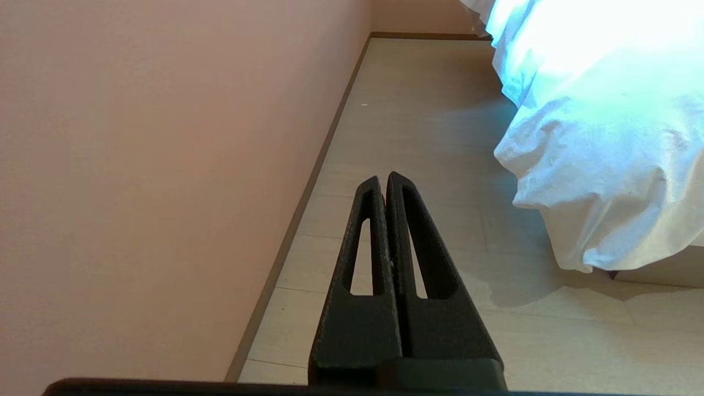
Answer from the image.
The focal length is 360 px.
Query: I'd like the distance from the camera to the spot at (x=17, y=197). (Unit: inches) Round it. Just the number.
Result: 12
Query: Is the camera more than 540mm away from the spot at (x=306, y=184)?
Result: Yes.
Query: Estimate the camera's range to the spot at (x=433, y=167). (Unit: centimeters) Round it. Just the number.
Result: 134
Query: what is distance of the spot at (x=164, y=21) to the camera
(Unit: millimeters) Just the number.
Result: 452
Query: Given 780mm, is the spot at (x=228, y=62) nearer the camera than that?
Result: Yes.
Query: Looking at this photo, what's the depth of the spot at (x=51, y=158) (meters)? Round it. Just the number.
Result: 0.32
